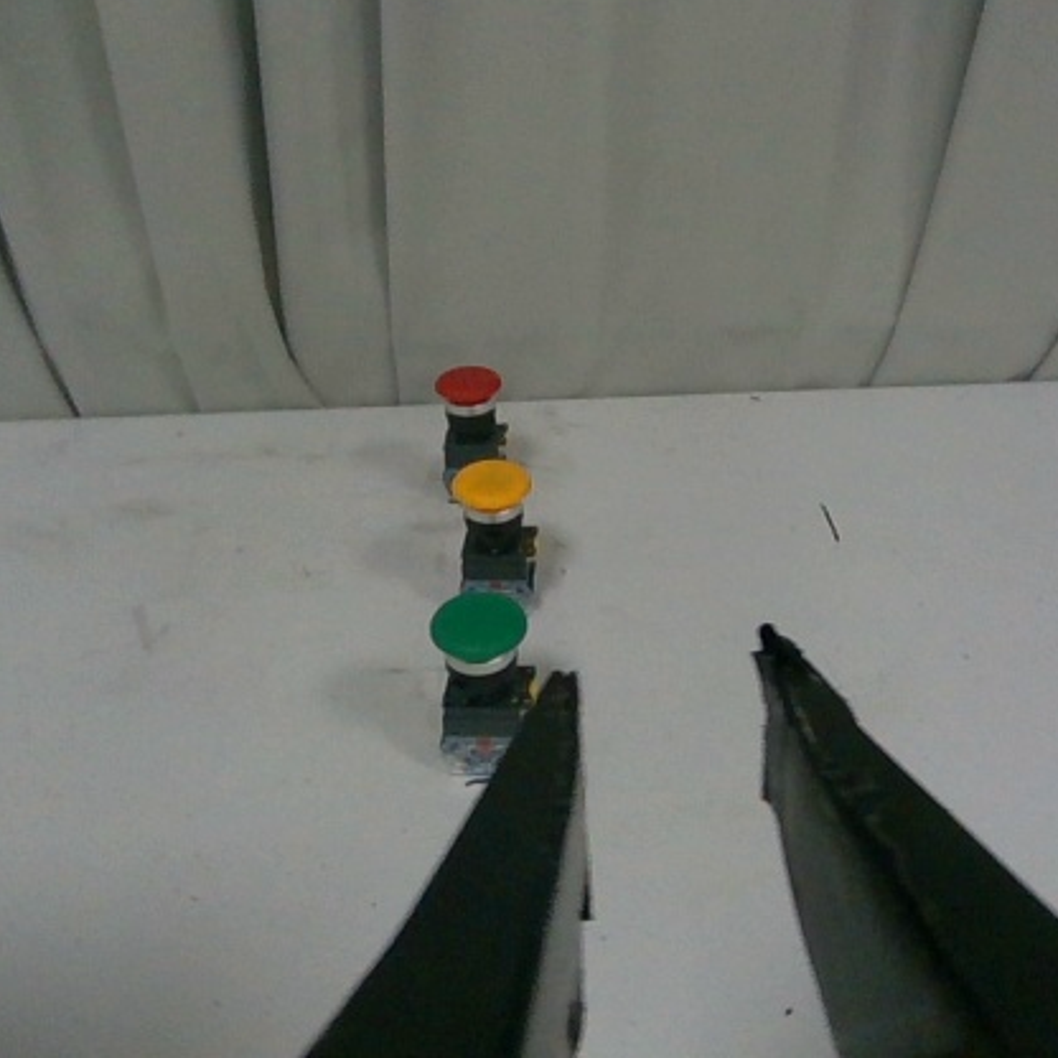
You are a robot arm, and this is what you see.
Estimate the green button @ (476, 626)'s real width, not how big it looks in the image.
1.4 inches

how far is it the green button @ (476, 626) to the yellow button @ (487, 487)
4.0 inches

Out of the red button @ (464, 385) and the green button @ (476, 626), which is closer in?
The green button

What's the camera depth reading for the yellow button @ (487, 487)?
19.0 inches

